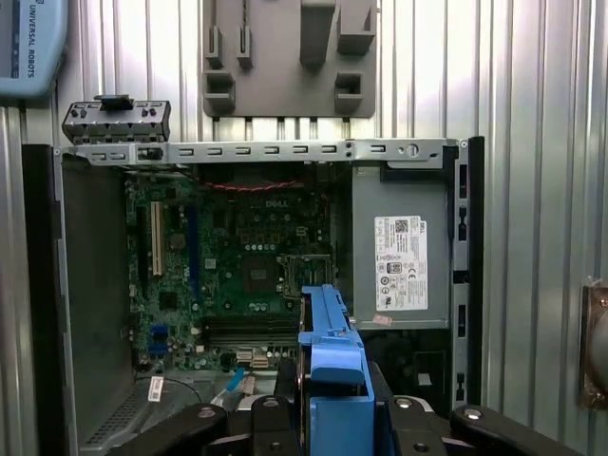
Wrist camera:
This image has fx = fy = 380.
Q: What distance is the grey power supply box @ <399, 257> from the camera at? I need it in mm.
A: 308 mm
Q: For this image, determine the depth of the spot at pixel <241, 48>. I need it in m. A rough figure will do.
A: 0.42 m
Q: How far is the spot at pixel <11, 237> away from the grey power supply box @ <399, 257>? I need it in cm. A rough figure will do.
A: 47 cm
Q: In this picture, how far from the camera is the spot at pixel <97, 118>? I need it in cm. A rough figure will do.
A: 33 cm
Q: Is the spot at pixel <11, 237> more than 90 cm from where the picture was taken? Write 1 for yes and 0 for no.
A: 0
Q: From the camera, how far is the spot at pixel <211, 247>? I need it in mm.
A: 446 mm
